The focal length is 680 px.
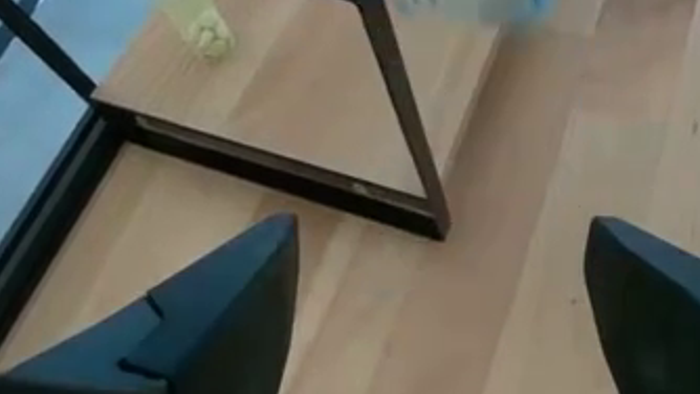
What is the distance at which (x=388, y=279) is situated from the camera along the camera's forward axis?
33.8cm

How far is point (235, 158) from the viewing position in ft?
1.187

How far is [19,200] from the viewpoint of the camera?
4.690 ft

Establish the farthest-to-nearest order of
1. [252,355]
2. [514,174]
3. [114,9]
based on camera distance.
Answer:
[114,9], [514,174], [252,355]

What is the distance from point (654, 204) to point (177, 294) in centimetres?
29.5

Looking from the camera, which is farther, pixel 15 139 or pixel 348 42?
pixel 15 139

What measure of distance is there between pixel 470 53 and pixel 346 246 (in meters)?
0.115

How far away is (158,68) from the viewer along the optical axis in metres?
0.366

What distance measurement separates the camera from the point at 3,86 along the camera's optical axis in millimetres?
1608

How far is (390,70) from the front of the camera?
0.696ft

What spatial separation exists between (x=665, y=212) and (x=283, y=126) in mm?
188

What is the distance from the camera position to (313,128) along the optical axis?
33.0 cm

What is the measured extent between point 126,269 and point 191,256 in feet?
0.120

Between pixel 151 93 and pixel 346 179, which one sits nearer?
pixel 346 179

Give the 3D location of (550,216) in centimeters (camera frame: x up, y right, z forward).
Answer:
(-0.9, 9.9, 33.2)

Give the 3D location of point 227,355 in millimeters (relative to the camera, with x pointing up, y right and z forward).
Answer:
(-17, -13, 76)

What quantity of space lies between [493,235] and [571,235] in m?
0.037

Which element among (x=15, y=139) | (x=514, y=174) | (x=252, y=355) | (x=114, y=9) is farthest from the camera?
(x=114, y=9)

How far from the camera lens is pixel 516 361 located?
30.7 centimetres

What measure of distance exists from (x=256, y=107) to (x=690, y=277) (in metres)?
0.280

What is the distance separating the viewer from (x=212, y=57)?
359 mm

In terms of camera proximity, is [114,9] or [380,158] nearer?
[380,158]

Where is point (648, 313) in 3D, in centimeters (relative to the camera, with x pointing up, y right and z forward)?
(-1.5, 3.8, 8.6)
